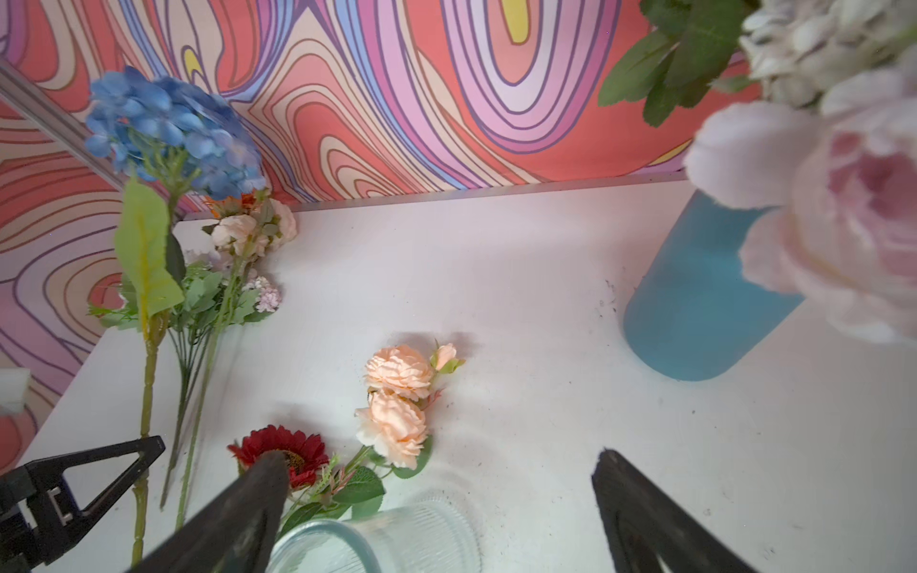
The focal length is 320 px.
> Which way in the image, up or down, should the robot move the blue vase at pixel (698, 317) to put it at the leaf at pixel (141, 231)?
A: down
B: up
B
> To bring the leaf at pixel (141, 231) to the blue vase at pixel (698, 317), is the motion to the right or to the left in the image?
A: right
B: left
A
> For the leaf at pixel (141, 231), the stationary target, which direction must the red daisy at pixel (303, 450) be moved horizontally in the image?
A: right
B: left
B
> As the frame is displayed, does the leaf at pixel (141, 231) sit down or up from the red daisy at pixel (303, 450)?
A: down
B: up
B
